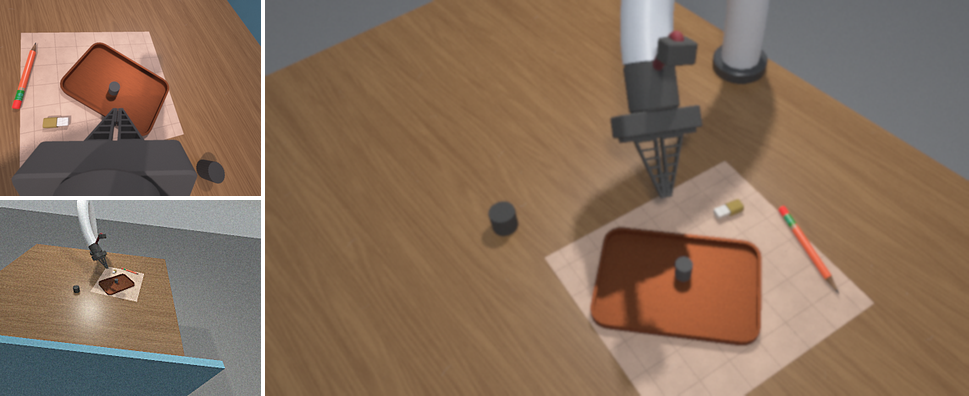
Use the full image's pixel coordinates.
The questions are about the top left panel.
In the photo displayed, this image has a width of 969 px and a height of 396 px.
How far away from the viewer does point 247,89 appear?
1.191 ft

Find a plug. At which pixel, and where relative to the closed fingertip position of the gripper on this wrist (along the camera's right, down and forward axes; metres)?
(55, 122), offset (-0.113, 0.025, 0.045)

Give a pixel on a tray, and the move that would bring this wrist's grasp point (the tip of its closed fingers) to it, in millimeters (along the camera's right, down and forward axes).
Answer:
(132, 80), offset (22, -57, 116)

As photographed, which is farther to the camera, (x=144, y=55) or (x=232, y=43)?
(x=232, y=43)

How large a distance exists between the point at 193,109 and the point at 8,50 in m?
0.418

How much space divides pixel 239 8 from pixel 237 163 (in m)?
0.546

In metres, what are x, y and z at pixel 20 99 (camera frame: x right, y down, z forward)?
(-0.194, 0.003, 0.220)

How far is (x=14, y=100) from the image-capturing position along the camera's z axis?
0.225 metres

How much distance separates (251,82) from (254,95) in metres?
0.043

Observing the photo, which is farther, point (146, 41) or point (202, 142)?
point (146, 41)

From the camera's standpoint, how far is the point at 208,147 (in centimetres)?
27.8

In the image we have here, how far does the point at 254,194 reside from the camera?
266 millimetres

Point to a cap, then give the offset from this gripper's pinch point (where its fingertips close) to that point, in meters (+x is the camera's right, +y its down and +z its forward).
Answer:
(113, 88), offset (-0.015, -0.035, 0.074)

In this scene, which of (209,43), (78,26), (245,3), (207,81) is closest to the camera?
(78,26)

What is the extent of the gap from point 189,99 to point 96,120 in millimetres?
224

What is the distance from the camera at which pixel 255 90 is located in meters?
0.370

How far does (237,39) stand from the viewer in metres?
0.431

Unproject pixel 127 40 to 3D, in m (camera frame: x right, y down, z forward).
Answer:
(-0.007, -0.149, 0.325)

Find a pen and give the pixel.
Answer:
(24, 79)

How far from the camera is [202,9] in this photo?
1.448ft

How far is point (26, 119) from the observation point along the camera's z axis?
0.220 m
